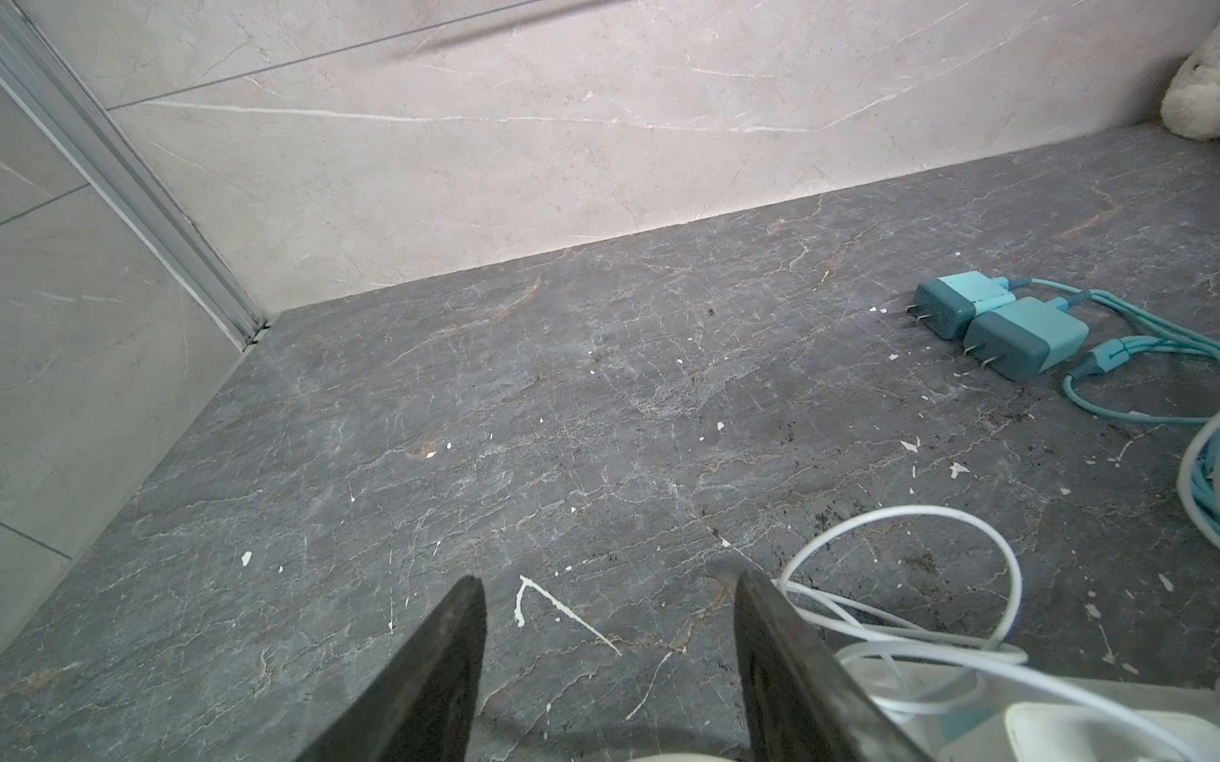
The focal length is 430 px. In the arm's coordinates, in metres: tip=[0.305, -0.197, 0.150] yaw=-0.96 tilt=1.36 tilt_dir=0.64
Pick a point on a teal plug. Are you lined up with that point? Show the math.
Teal plug: pixel (1027, 334)
Going straight down, the gripper lands at: (657, 758)
Gap right in the image ≈ 0.252 m
Gap up in the image ≈ 0.172 m
Image right, in the arm's axes = (cos(yaw), sin(yaw)) = (cos(-0.96), sin(-0.96)) = (0.574, -0.819)
Image up, in the arm's axes = (-sin(yaw), cos(yaw)) = (0.819, 0.574)
Move = gap right × image right + gap up × image up = 0.252 × (0.574, -0.819) + 0.172 × (0.819, 0.574) = (0.286, -0.108) m
Target = tip + move = (0.305, -0.197) + (0.286, -0.108) = (0.591, -0.305) m
Length of the move = √(0.286² + (-0.108)²) = 0.306 m
Lined up (within 0.02 m)? 0.306 ≥ 0.02, so no
